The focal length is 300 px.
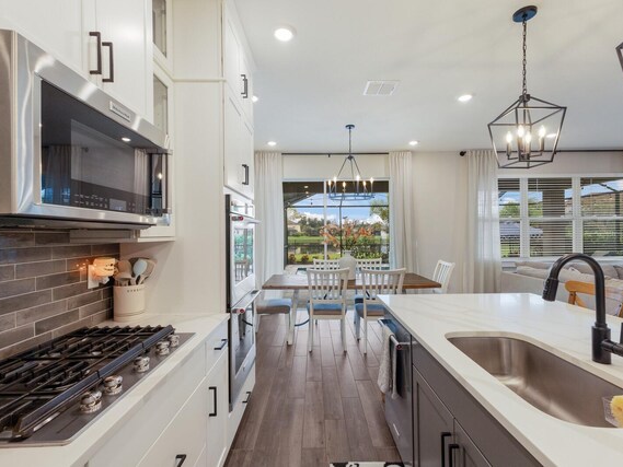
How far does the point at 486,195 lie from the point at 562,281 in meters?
2.13

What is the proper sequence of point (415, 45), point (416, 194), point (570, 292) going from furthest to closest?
point (416, 194) → point (415, 45) → point (570, 292)

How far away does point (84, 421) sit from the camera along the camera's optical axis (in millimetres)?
681

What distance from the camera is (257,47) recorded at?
233 cm

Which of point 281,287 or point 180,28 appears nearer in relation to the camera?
point 180,28

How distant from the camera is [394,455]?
1.82 metres

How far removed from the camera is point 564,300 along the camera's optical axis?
3638 mm

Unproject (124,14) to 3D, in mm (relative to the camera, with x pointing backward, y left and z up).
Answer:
(-1105, 703, 820)

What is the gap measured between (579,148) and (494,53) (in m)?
4.37

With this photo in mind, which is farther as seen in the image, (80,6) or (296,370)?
(296,370)

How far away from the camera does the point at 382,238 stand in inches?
221

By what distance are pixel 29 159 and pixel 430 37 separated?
8.36 ft

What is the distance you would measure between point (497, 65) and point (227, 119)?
242 cm

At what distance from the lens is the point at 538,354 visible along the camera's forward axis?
1.28m

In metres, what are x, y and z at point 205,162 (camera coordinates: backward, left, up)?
(-1.64, 0.59, 0.39)

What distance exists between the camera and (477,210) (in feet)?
17.7

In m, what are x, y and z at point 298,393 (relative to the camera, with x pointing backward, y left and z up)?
(-2.48, 0.11, -1.31)

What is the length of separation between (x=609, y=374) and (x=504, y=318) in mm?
591

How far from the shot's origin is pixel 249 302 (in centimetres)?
202

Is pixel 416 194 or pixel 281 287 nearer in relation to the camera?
pixel 281 287

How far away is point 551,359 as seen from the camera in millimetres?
1218

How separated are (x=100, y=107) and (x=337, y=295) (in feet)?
9.59

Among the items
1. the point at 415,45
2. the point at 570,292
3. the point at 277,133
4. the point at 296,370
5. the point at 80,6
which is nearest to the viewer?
the point at 80,6
